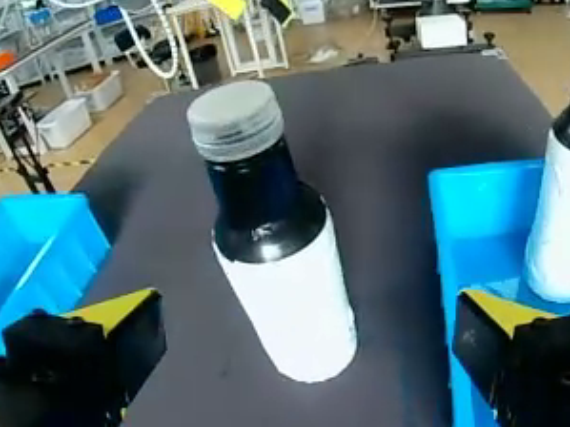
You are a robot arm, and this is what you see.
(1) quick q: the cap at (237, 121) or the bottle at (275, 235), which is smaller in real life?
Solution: cap
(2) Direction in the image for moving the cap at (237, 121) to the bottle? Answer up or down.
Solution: down
